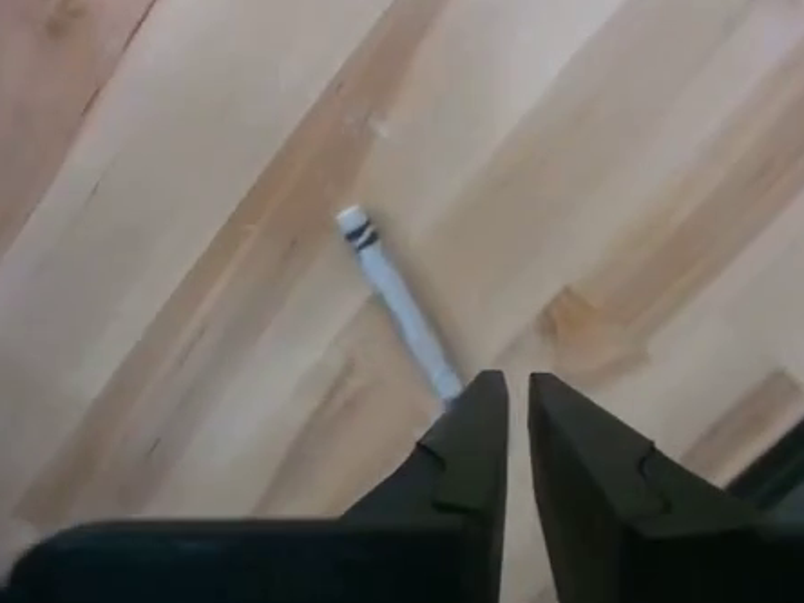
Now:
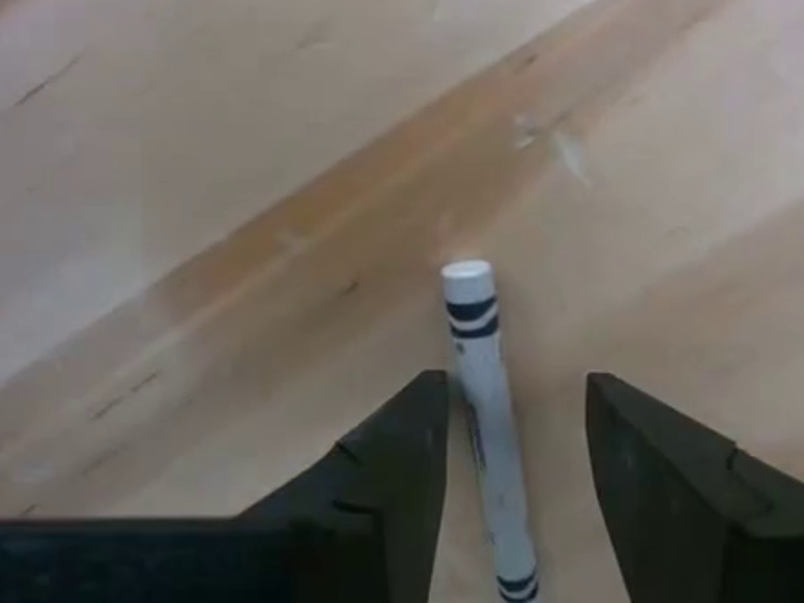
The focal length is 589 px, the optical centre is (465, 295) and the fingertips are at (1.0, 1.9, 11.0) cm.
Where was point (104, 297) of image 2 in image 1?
[163, 291]
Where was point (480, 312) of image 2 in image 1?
[362, 232]
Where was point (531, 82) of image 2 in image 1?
[346, 98]
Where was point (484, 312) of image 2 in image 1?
[364, 231]
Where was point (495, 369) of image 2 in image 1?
[384, 263]
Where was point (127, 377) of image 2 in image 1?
[191, 334]
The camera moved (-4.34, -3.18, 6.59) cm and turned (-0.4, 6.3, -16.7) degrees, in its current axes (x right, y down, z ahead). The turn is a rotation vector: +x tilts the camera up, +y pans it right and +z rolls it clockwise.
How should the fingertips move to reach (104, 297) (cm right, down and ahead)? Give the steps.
Match in image 1: (163, 291)
Lens distortion: small
Corrected for the turn = (163, 291) rotated by (0.4, -6.3, 16.7) degrees = (92, 184)
Shift in y = 184 - 297 = -113 px
Pixels from centre = 184 - 295 = -111 px
Depth = (focal length * move down - pixels from centre * move ahead) / shift = (589 * (-3.18) - (-111) * 6.59) / (-113) = (-1873.02 - (-731.49)) / (-113) = -1141.53 / (-113) = 10.1 cm
Right of the camera = (x - centre x) * depth / focal length = (104 - 465) * 10.1 / 589 = -6.2 cm
Down from the camera = (y - centre y) * depth / focal length = (297 - 295) * 10.1 / 589 = 0.0 cm
From the fingertips = (right, down, depth) - fingertips = (-6.2, 0.0, 10.1) - (1.0, 1.9, 11.0) = (-7.2, -1.9, -0.9) cm
Is that point where the fingertips would close? no
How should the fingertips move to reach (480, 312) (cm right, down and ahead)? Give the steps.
Match in image 1: (362, 232)
Lens distortion: small
Corrected for the turn = (362, 232) rotated by (0.4, -6.3, 16.7) degrees = (318, 189)
Shift in x = 318 - 480 = -162 px
Pixels from centre = 318 - 465 = -147 px
Depth = (focal length * move right - pixels from centre * move ahead) / shift = (589 * (-4.34) - (-147) * 6.59) / (-162) = (-2556.26 - (-968.73)) / (-162) = -1587.53 / (-162) = 9.8 cm
Right of the camera = (x - centre x) * depth / focal length = (480 - 465) * 9.8 / 589 = 0.2 cm
Down from the camera = (y - centre y) * depth / focal length = (312 - 295) * 9.8 / 589 = 0.3 cm
From the fingertips = (right, down, depth) - fingertips = (0.2, 0.3, 9.8) - (1.0, 1.9, 11.0) = (-0.8, -1.6, -1.2) cm
Is that point where the fingertips would close? no
